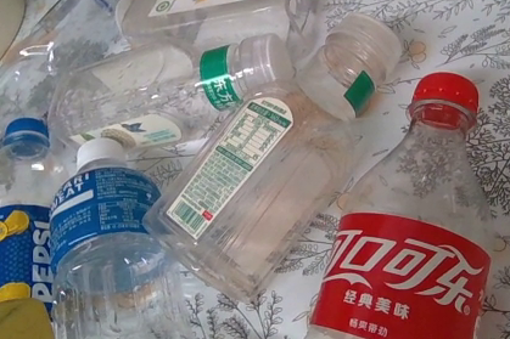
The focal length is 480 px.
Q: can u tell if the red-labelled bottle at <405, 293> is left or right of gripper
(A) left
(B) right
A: (B)
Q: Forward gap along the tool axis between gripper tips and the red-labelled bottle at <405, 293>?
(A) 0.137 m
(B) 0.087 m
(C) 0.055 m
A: (C)
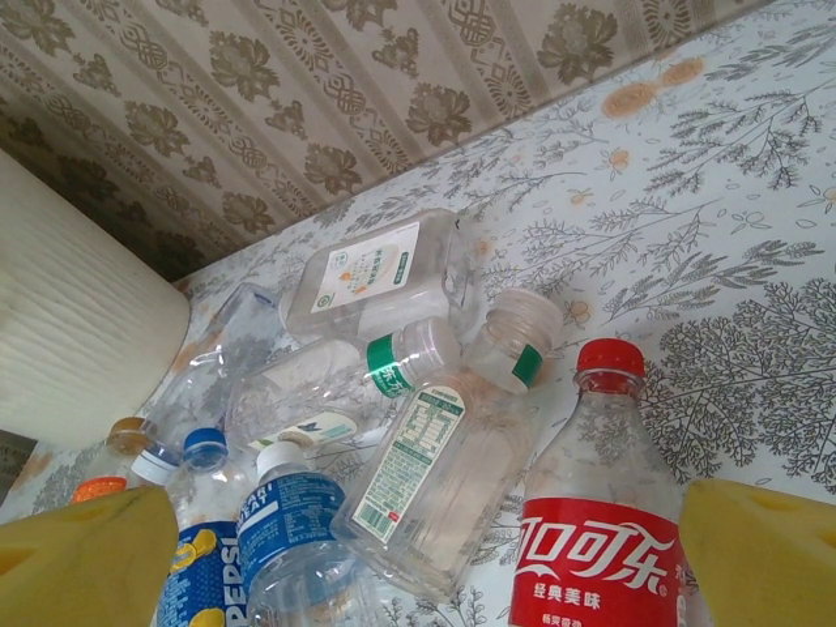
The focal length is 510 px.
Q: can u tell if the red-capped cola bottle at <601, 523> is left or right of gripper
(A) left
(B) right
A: (B)
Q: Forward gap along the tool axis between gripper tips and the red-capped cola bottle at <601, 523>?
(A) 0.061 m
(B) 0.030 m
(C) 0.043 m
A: (A)
